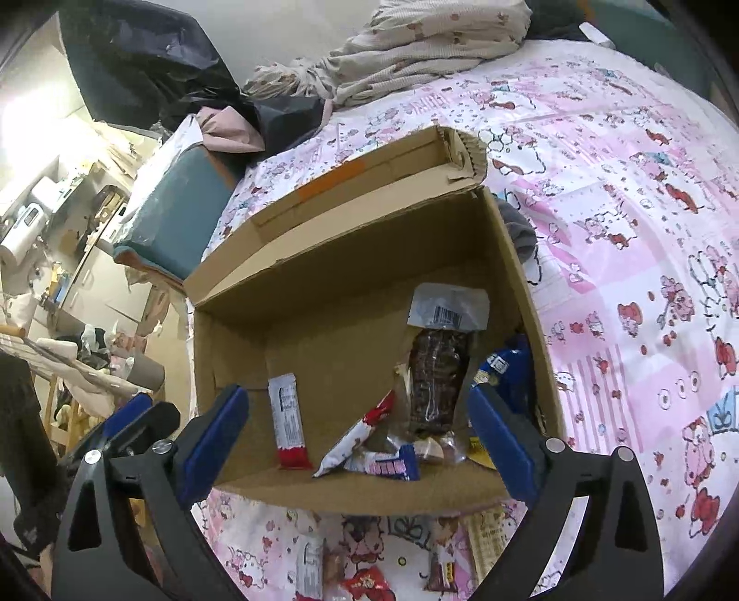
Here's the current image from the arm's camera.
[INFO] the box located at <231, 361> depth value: 28 cm
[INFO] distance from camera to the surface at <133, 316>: 200 cm
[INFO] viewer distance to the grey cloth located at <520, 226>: 24 cm
